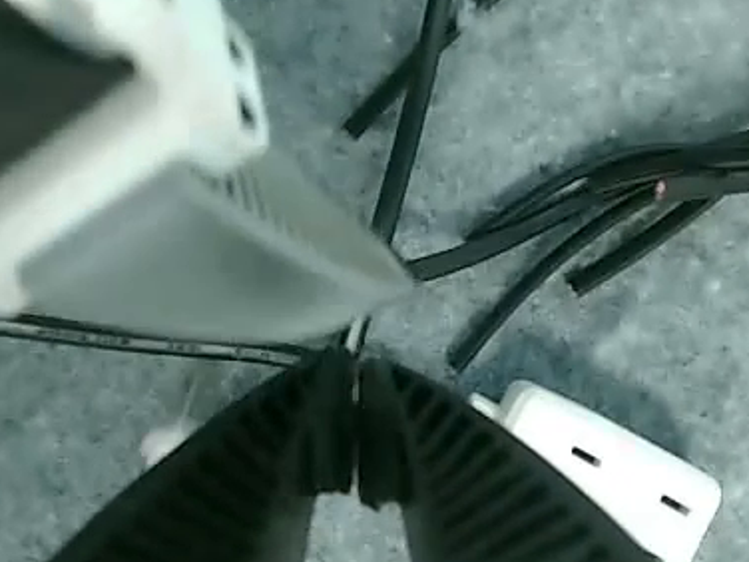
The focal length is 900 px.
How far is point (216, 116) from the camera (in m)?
0.08
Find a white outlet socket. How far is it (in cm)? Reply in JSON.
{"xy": [602, 471], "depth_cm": 19.0}
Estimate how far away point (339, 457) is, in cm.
12.0
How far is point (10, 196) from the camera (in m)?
0.08
